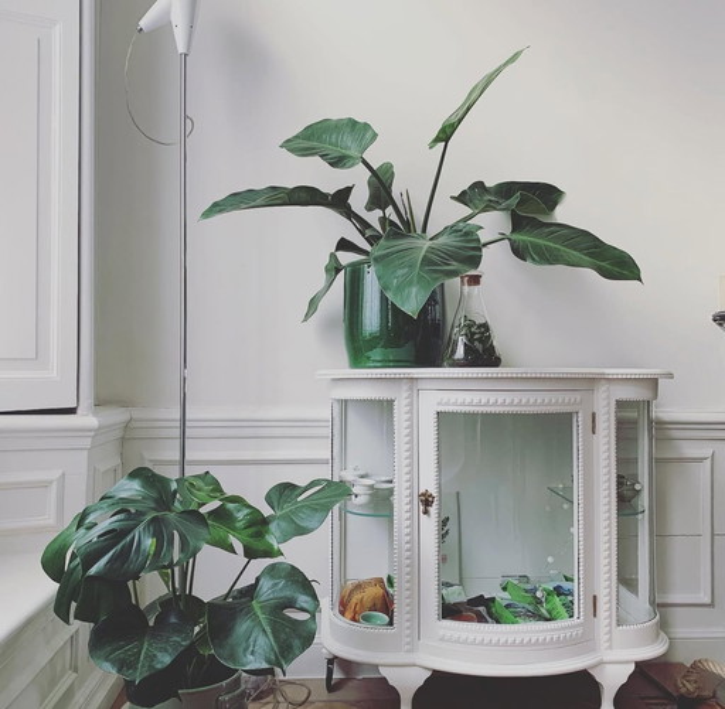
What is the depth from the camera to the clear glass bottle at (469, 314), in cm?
162.7
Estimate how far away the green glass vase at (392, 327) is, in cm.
162.4
